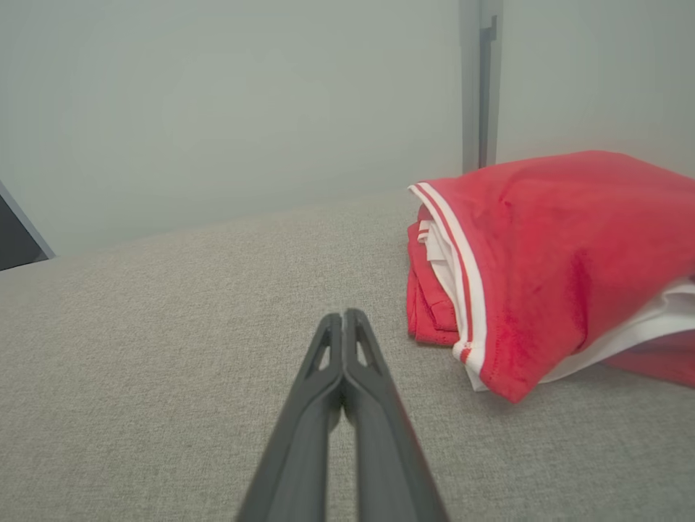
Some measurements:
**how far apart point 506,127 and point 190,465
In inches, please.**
around 27.8 inches

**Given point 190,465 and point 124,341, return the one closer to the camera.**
point 190,465

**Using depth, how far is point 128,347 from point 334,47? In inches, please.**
around 21.6 inches

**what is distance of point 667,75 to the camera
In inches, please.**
around 23.7 inches

